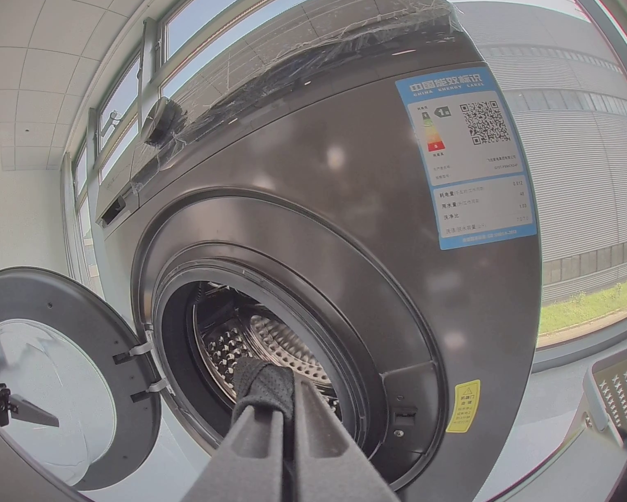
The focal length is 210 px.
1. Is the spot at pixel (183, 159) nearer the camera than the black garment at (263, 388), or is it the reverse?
The black garment at (263, 388)
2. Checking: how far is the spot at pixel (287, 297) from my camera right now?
~175 mm
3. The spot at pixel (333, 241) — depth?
~153 mm
